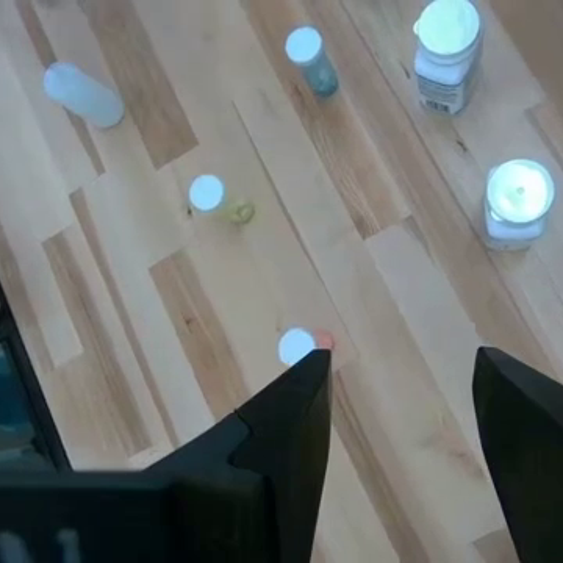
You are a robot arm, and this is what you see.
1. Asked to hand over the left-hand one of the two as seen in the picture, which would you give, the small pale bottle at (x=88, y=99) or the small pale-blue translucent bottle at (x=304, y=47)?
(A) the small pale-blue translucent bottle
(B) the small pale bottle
B
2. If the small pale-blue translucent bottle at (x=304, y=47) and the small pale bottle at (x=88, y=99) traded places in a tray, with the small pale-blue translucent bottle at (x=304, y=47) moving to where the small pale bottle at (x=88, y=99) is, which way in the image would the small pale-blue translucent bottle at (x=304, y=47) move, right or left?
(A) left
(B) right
A
